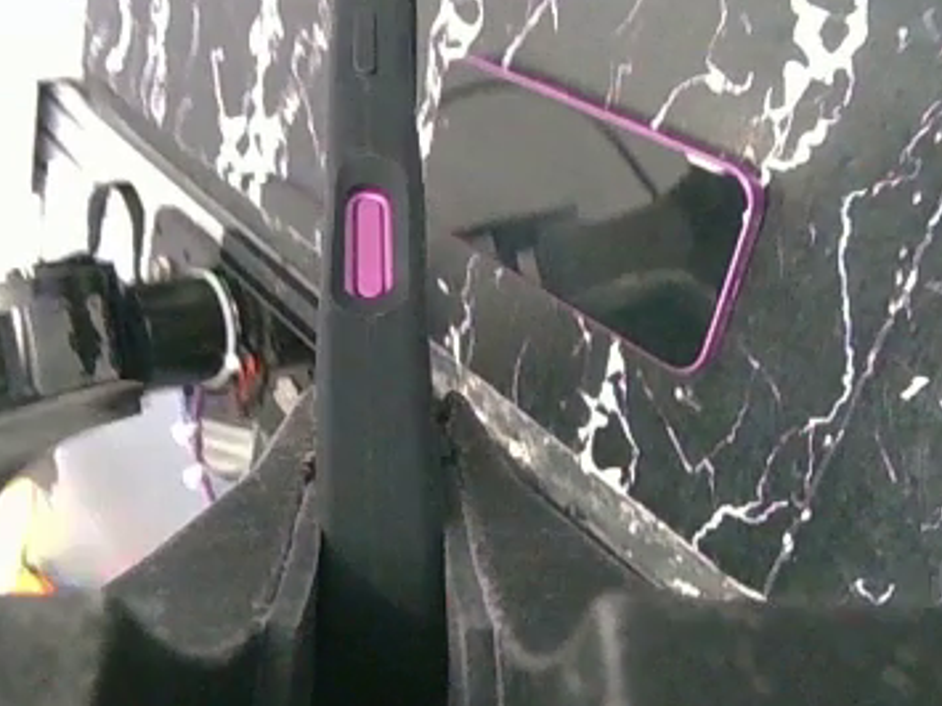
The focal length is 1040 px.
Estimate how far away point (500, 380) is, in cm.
41.9
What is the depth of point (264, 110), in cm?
54.3
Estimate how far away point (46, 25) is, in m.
0.763
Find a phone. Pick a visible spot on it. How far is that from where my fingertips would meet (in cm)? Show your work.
Where the fingertips would meet: at (389, 417), depth ~ 14.9 cm
Phone: at (630, 221), depth ~ 35.4 cm
Forward = object depth - fingertip depth = 35.4 - 14.9 = 20.5 cm
Right of the fingertips ~ 8.0 cm
Down from the fingertips ~ -3.9 cm
Straight-line distance = sqrt(forward**2 + right**2 + down**2) = sqrt(20.5**2 + 8.0**2 + (-3.9)**2) = 22.3 cm
